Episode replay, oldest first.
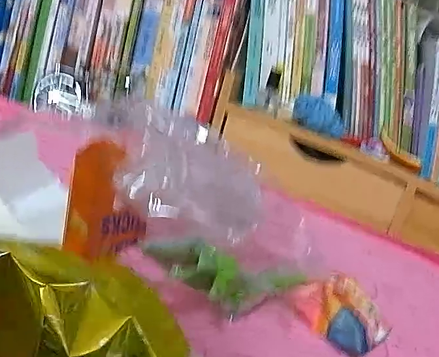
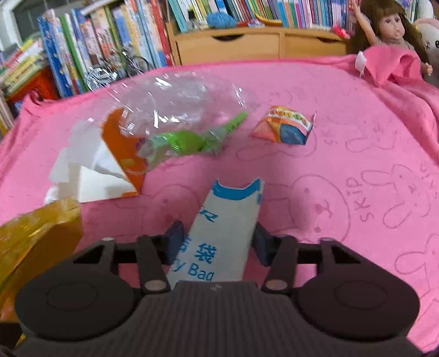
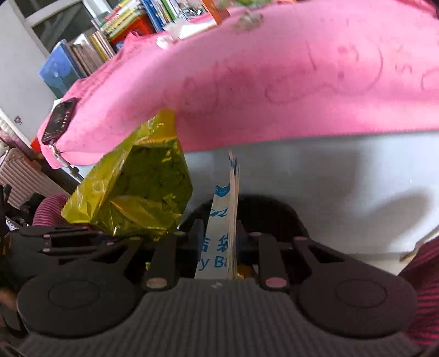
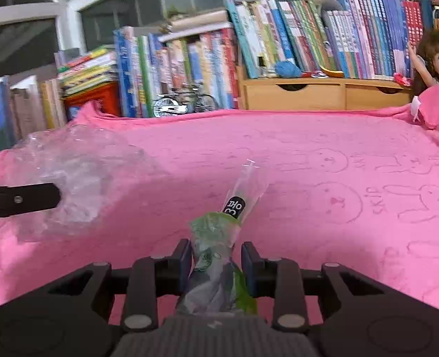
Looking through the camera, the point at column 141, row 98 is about 70.9 centimetres away.
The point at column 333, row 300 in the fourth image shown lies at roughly 6.7 centimetres from the camera.
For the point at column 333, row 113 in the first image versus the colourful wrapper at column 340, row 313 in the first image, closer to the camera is the colourful wrapper at column 340, row 313 in the first image.
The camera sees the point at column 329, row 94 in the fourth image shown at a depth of 55.5 centimetres.
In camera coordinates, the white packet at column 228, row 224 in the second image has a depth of 14.4 centimetres.
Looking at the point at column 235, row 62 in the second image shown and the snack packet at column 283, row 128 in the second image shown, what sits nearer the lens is the snack packet at column 283, row 128 in the second image shown.
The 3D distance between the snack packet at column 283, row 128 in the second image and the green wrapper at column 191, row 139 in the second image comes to 9.7 centimetres.
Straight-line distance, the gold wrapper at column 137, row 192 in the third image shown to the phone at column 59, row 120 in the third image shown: 44.4 centimetres.
